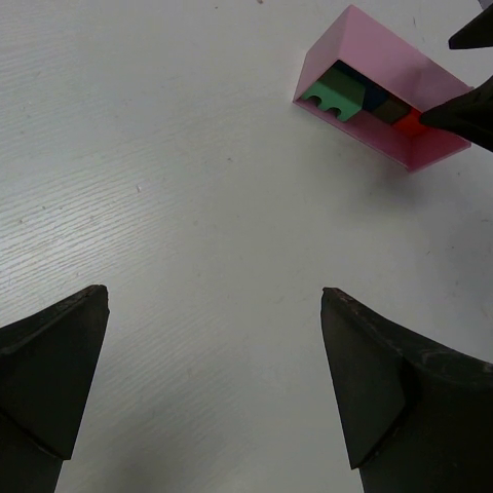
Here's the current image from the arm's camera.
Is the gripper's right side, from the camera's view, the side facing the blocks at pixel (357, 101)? yes
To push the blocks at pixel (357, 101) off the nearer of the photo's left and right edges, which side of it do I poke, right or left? left
